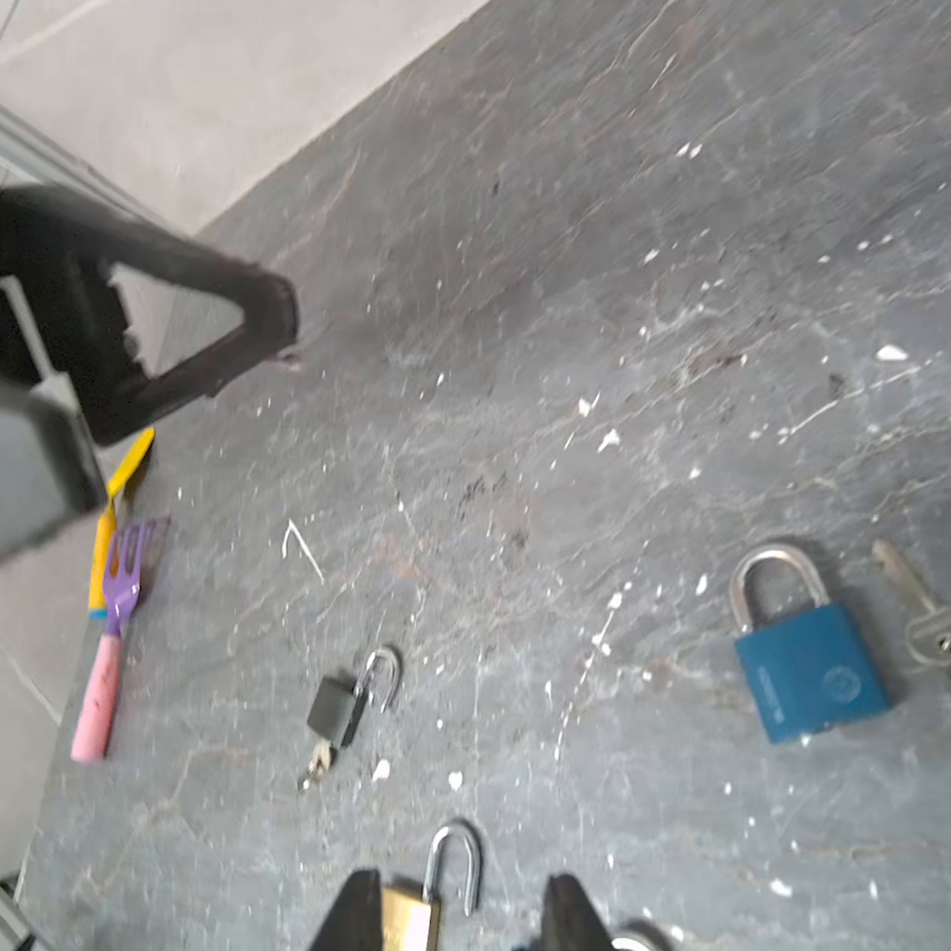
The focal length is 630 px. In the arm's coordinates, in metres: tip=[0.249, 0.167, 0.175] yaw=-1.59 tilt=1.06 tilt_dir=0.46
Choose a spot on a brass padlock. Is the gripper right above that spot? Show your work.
Brass padlock: at (410, 913)
Where the gripper would land: (768, 862)
Gap right in the picture ≈ -0.159 m
Gap up in the picture ≈ -0.021 m
Picture right, in the arm's axes = (cos(yaw), sin(yaw)) = (cos(-1.59), sin(-1.59)) = (-0.019, -1.000)
Picture up, in the arm's axes = (-sin(yaw), cos(yaw)) = (1.000, -0.019)
Move = gap right × picture right + gap up × picture up = -0.159 × (-0.019, -1.000) + (-0.021) × (1.000, -0.019) = (-0.018, 0.159) m
Goal = tip + move = (0.249, 0.167) + (-0.018, 0.159) = (0.231, 0.326) m
Length of the move = √((-0.018)² + 0.159²) = 0.160 m
Lined up (within 0.02 m)? 0.160 ≥ 0.02, so no
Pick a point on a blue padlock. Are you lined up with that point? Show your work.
Blue padlock: at (810, 671)
Where the gripper would land: (768, 862)
Gap right in the picture ≈ 0.028 m
Gap up in the picture ≈ 0.054 m
Picture right, in the arm's axes = (cos(yaw), sin(yaw)) = (cos(-1.59), sin(-1.59)) = (-0.019, -1.000)
Picture up, in the arm's axes = (-sin(yaw), cos(yaw)) = (1.000, -0.019)
Move = gap right × picture right + gap up × picture up = 0.028 × (-0.019, -1.000) + 0.054 × (1.000, -0.019) = (0.053, -0.029) m
Goal = tip + move = (0.249, 0.167) + (0.053, -0.029) = (0.302, 0.138) m
Length of the move = √(0.053² + (-0.029)²) = 0.060 m
Lined up (within 0.02 m)? 0.060 ≥ 0.02, so no
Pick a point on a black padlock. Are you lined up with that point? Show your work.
Black padlock: at (342, 698)
Where the gripper would land: (768, 862)
Gap right in the picture ≈ -0.211 m
Gap up in the picture ≈ 0.076 m
Picture right, in the arm's axes = (cos(yaw), sin(yaw)) = (cos(-1.59), sin(-1.59)) = (-0.019, -1.000)
Picture up, in the arm's axes = (-sin(yaw), cos(yaw)) = (1.000, -0.019)
Move = gap right × picture right + gap up × picture up = -0.211 × (-0.019, -1.000) + 0.076 × (1.000, -0.019) = (0.080, 0.210) m
Goal = tip + move = (0.249, 0.167) + (0.080, 0.210) = (0.329, 0.377) m
Length of the move = √(0.080² + 0.210²) = 0.225 m
Lined up (within 0.02 m)? 0.225 ≥ 0.02, so no
